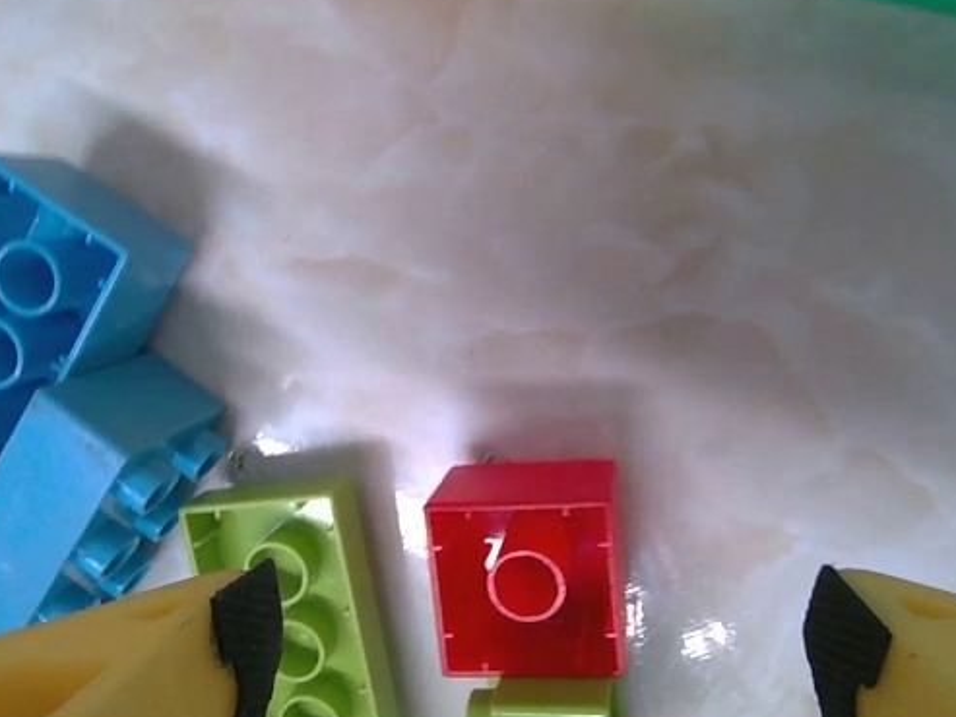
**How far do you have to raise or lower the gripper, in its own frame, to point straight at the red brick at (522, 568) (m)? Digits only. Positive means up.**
-0.023

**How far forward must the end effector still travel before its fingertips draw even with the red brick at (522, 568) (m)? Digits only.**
0.031

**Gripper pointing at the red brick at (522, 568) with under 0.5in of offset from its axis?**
no

